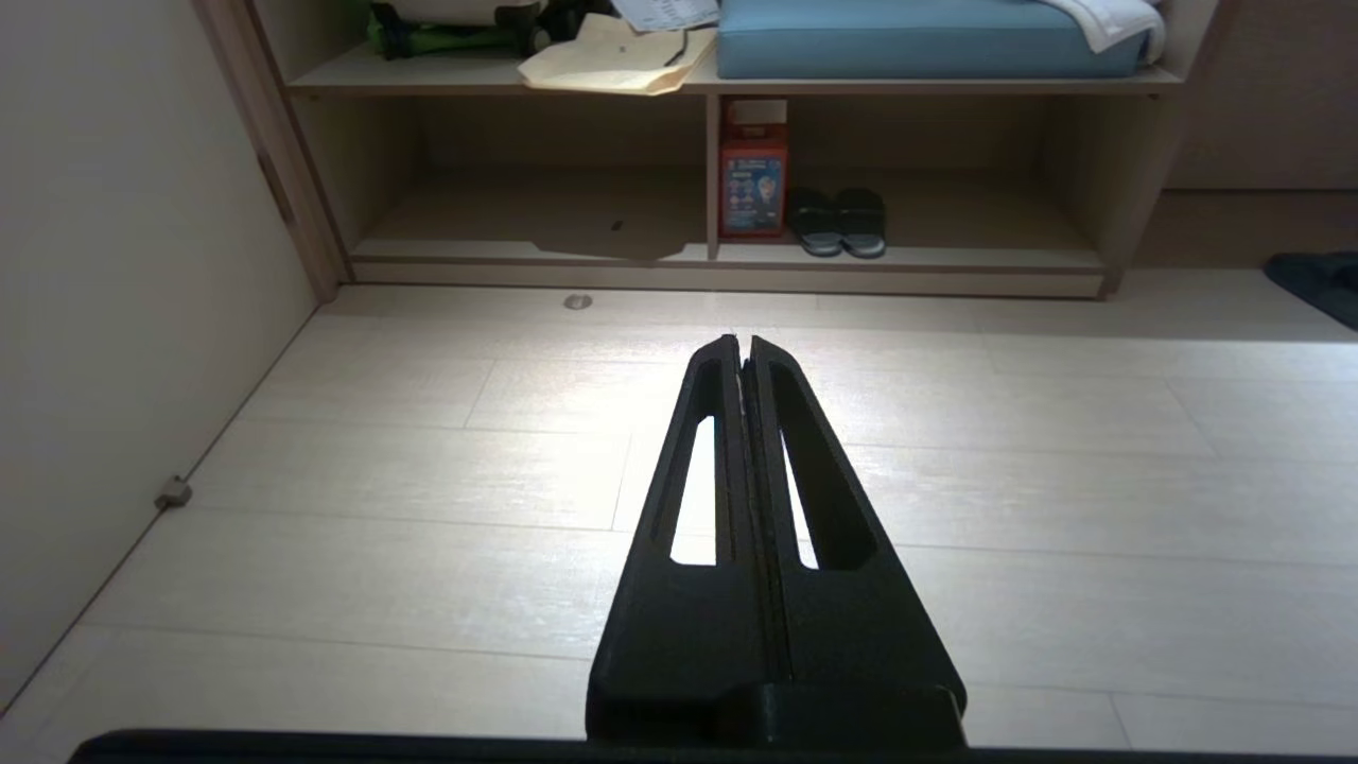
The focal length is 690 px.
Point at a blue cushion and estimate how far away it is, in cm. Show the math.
Pixel: (789, 38)
Opposite edges: (719, 39), (1144, 39)
Size in pixels = 1144 - 719 = 425 px
Real size ≈ 69.6 cm
Distance from the camera = focal length * real size / size in pixels = 690 * 69.6 / 425 = 113.0 cm
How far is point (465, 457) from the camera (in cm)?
110.8
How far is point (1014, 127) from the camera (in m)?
1.660
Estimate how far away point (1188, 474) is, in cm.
103.7
